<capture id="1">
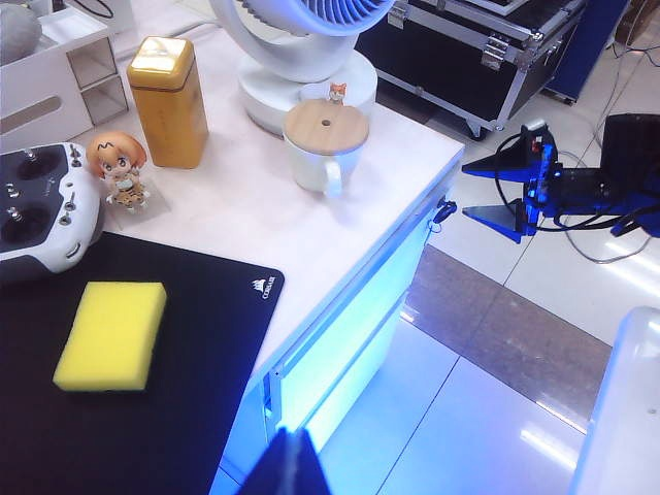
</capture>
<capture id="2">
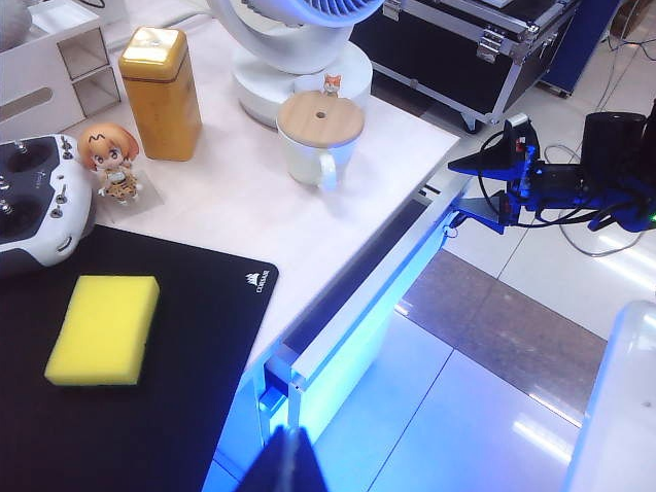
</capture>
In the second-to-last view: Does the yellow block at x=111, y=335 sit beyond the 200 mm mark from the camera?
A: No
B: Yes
B
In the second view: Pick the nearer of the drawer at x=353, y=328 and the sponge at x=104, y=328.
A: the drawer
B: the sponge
B
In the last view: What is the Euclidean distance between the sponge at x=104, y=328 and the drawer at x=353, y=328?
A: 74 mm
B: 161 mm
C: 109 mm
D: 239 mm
D
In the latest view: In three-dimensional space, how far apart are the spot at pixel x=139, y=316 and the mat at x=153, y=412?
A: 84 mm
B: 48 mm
A
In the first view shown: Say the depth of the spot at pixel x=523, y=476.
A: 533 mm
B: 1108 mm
B
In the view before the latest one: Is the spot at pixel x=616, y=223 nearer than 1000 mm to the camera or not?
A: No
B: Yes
B
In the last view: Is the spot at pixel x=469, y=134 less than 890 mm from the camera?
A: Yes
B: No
B
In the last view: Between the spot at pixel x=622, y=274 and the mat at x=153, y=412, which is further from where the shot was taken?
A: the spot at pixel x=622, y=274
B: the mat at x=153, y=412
A
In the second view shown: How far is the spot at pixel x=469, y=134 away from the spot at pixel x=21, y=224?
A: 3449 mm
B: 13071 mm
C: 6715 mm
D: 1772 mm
D
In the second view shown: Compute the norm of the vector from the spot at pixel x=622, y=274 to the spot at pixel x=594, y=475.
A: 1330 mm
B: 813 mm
A
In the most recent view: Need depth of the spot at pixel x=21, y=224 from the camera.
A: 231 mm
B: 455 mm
B
